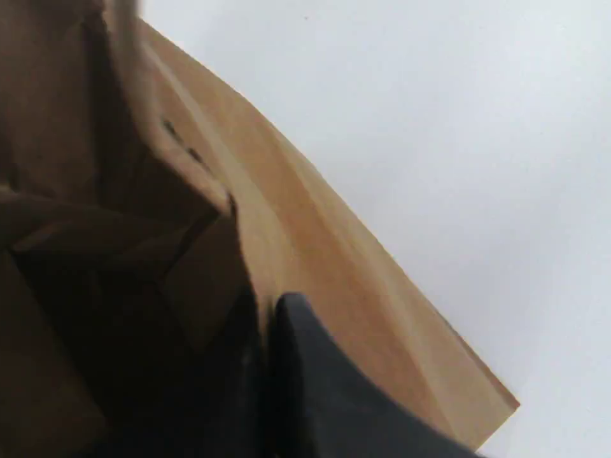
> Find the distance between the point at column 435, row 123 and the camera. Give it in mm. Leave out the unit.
369
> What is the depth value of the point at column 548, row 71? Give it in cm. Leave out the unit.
35.2
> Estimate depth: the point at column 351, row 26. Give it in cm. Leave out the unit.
40.3
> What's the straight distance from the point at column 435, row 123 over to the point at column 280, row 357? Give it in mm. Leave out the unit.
297
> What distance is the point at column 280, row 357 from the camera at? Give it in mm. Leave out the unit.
100
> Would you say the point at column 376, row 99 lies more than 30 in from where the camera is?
no
